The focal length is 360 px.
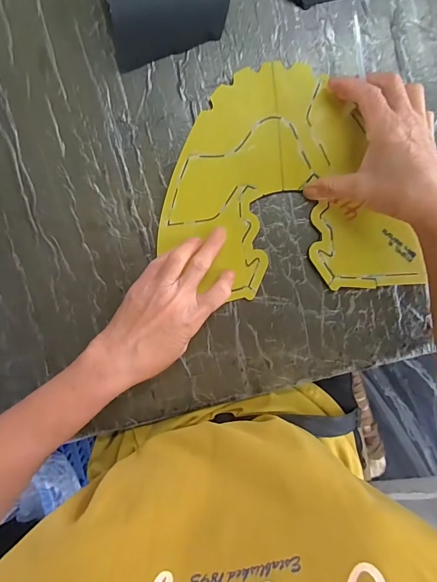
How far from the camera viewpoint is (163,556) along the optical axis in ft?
0.67

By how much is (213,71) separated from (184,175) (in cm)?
10.1

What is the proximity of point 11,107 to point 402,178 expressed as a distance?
0.36 m

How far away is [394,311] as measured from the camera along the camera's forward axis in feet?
1.24

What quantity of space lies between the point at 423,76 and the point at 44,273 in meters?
0.42

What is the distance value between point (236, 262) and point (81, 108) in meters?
0.21

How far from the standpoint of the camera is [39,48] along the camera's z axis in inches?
13.46

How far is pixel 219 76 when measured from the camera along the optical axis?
0.35 m

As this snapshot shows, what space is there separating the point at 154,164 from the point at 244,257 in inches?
5.10

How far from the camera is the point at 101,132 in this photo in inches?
13.98

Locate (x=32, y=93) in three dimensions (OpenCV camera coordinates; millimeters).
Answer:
(-180, -191, 348)

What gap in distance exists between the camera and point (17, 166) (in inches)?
14.06

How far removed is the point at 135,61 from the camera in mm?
345

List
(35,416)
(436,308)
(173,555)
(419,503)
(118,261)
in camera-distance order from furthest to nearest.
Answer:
(419,503), (118,261), (436,308), (35,416), (173,555)

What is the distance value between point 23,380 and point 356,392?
482 millimetres

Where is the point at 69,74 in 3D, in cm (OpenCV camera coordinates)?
(-14.4, -20.8, 34.6)

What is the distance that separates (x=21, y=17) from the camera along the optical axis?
338 mm

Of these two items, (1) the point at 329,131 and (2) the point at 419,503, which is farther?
(2) the point at 419,503

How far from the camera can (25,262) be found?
1.206 ft

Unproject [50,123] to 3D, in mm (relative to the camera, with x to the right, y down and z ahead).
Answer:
(-165, -164, 352)

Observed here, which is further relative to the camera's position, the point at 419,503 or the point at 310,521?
the point at 419,503

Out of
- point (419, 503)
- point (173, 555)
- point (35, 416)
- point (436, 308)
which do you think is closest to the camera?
point (173, 555)

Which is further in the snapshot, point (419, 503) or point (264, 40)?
point (419, 503)
